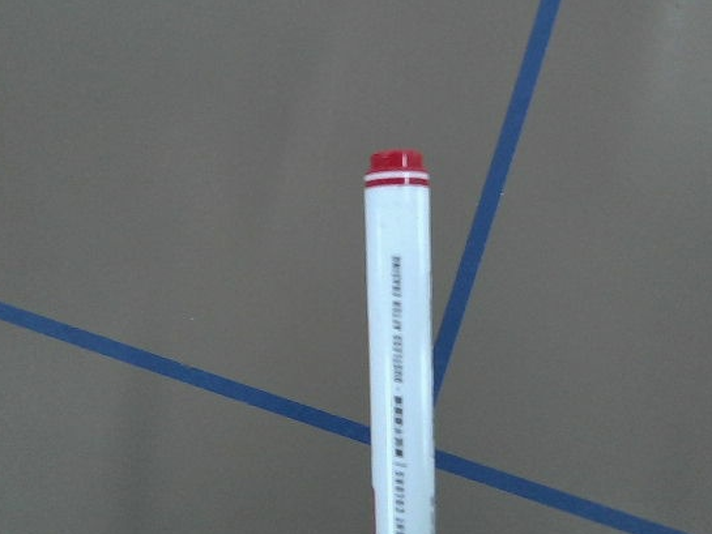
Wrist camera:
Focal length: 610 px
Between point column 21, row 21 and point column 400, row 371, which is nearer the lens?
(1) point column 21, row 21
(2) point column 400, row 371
(2)
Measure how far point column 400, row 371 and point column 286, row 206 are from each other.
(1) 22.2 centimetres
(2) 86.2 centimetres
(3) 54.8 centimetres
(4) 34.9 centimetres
(1)
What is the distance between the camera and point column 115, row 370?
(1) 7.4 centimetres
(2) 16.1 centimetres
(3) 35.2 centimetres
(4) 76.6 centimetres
(3)
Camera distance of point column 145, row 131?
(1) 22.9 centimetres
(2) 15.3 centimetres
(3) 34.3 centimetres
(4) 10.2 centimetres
(3)
